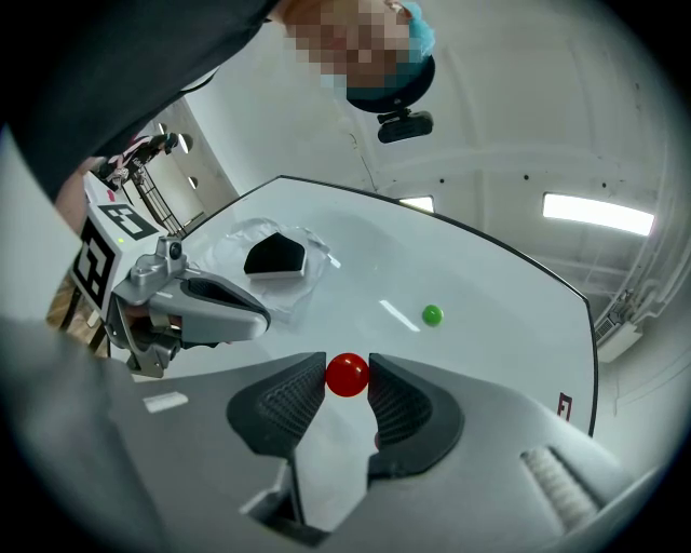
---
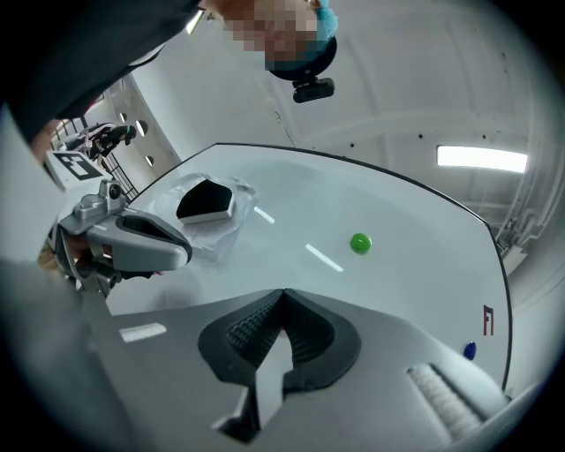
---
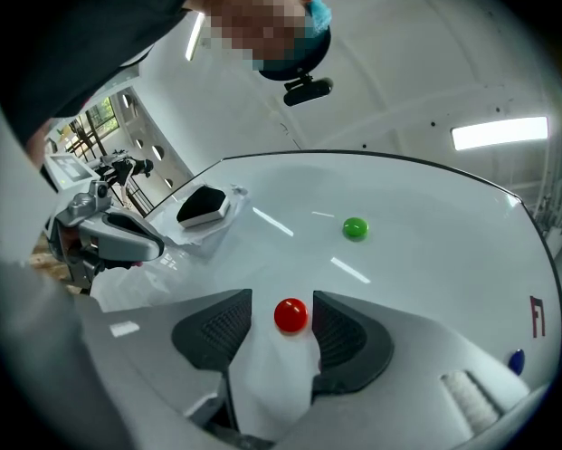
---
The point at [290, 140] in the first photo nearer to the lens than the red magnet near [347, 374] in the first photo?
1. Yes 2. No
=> 2
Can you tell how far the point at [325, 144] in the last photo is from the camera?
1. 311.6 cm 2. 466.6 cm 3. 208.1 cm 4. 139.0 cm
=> 3
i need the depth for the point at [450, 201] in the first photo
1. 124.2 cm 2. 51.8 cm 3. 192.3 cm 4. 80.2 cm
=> 3
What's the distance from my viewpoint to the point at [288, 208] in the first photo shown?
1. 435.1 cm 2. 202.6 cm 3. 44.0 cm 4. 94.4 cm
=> 3
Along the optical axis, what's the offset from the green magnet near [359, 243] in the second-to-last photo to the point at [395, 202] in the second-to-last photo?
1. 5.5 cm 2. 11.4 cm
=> 1
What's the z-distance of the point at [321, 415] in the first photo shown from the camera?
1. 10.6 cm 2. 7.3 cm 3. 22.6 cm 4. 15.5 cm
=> 4
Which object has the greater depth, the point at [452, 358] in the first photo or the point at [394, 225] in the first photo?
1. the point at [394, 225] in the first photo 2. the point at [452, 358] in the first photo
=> 1
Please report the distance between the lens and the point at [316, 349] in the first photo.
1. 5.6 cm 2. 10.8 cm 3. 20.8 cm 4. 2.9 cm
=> 3
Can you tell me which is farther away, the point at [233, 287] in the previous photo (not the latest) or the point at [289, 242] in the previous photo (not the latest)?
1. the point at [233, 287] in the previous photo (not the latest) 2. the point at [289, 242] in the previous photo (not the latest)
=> 2
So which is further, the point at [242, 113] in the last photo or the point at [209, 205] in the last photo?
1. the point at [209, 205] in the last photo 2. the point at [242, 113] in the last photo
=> 2
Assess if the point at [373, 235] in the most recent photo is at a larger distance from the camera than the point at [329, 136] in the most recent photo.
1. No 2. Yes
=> 1
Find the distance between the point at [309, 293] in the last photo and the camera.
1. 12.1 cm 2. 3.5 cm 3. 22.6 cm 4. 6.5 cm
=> 1
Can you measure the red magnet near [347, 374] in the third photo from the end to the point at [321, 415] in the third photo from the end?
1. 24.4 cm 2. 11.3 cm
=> 2
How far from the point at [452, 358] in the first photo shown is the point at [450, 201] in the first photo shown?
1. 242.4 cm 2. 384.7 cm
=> 1
